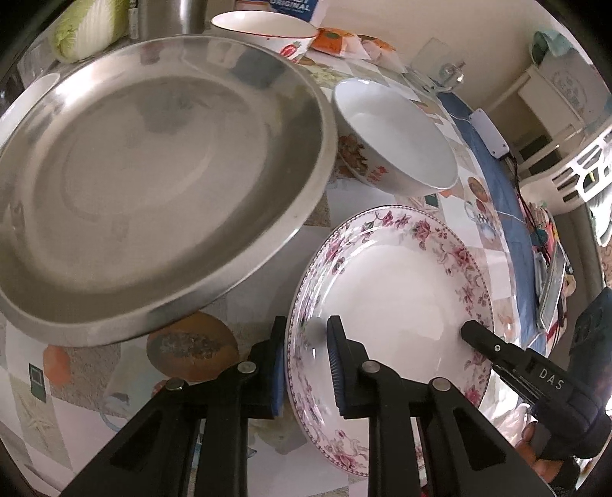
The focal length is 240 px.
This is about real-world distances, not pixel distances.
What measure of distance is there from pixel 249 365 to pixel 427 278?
0.144m

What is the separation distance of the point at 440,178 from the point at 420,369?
143 millimetres

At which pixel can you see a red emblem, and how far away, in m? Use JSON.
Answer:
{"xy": [377, 173], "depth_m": 0.134}

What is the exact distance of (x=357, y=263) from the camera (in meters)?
0.145

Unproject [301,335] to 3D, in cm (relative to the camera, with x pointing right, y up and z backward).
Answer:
(-0.1, -3.7, -11.4)

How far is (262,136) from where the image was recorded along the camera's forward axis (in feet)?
0.444

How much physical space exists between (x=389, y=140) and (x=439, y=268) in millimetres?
115

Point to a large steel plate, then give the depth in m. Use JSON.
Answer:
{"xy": [152, 164], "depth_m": 0.104}

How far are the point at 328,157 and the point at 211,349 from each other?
0.115 meters

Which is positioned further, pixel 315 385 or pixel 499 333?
pixel 499 333

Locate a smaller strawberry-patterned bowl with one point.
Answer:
(264, 30)

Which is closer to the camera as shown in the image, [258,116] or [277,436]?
[277,436]

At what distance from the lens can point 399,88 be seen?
0.282m

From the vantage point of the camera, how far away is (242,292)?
0.129 meters

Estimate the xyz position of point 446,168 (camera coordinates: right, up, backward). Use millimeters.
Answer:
(113, 75, -153)

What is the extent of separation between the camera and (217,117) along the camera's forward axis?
0.417 ft

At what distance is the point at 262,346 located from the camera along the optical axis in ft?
0.315

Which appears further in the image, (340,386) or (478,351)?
(478,351)

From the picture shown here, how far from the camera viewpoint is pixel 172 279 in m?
0.087

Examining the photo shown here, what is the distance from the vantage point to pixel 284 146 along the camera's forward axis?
0.408 ft
